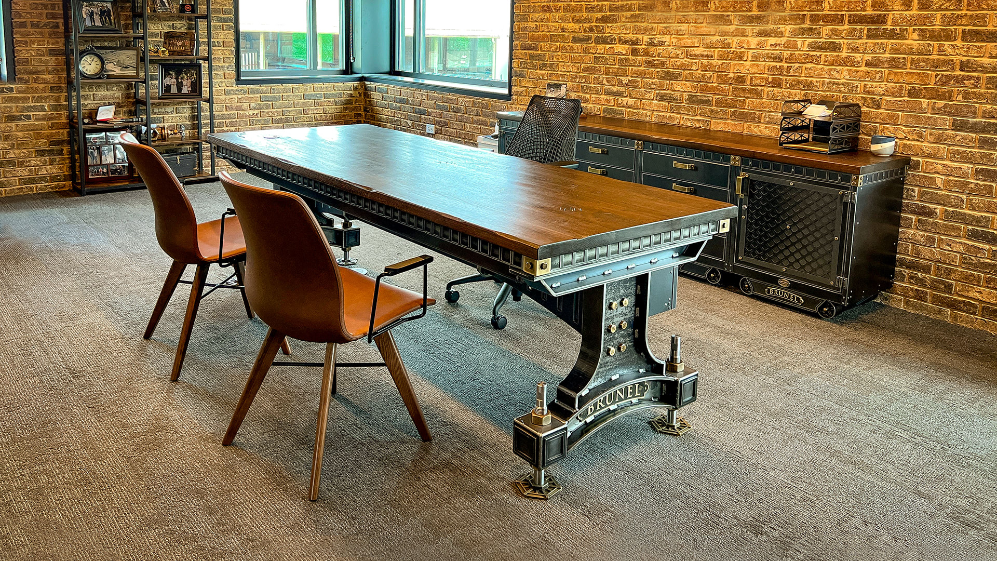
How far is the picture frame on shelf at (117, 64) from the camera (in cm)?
659.0
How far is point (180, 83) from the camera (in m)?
6.975
